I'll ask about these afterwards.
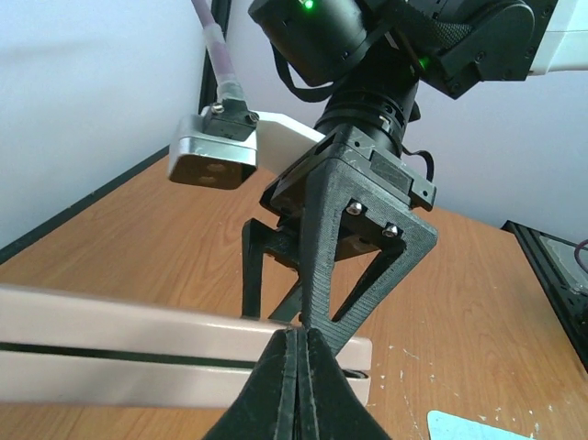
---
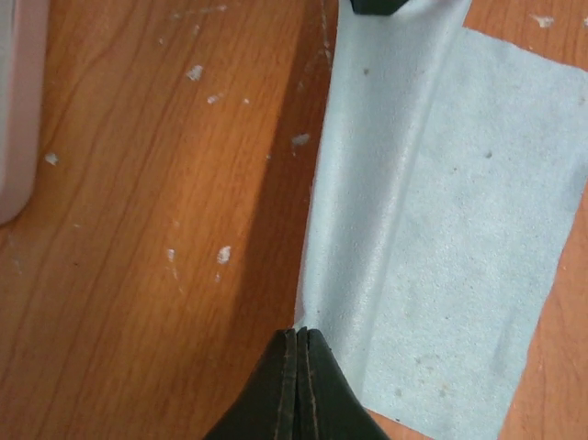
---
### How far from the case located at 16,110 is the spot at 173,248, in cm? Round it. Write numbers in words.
Seven centimetres.

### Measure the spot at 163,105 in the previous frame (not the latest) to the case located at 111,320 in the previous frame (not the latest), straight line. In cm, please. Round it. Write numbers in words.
Sixty-two centimetres.

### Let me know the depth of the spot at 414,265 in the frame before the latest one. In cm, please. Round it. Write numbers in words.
Sixteen centimetres.

